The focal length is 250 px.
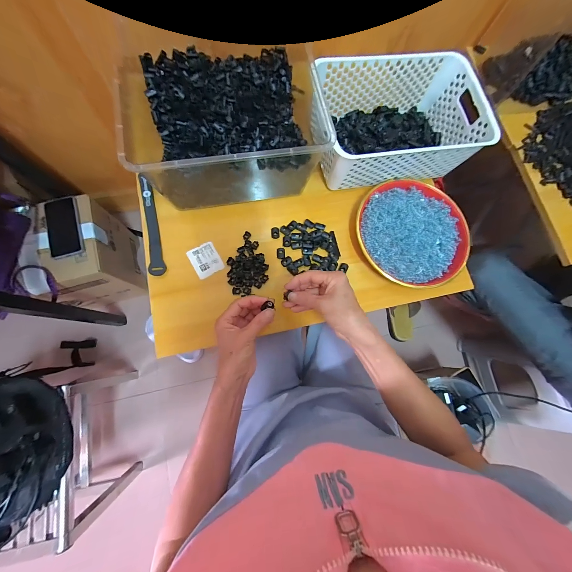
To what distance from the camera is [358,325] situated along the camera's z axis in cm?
31.8

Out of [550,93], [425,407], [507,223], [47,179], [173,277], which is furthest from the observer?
[507,223]

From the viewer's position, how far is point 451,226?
18.77 inches

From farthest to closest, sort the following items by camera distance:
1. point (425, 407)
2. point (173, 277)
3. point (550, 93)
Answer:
point (550, 93) > point (173, 277) > point (425, 407)

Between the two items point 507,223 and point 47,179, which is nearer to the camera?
point 47,179

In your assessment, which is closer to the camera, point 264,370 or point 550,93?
point 264,370

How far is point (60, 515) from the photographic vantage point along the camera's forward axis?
0.506 metres

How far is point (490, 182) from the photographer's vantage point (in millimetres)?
1007

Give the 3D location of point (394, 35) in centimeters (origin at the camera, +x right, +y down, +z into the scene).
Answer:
(25.3, -58.6, 57.5)

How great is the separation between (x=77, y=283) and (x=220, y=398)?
59.6 cm

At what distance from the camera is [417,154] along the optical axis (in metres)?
0.425

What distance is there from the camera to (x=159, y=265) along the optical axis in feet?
1.425

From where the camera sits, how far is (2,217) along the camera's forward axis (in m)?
0.598

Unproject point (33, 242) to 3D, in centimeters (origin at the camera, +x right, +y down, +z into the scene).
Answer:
(-65.7, -11.3, 64.1)

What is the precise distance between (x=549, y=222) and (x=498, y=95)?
32.6cm

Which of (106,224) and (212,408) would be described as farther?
(106,224)

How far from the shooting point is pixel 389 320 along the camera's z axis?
3.133 ft

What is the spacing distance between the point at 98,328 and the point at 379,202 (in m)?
0.989

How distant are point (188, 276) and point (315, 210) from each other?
0.894ft

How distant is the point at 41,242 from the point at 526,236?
60.77 inches

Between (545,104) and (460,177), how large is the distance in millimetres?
596

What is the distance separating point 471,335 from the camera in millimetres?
911

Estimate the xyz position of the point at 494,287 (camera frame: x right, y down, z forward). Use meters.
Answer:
(0.528, 0.003, 0.623)
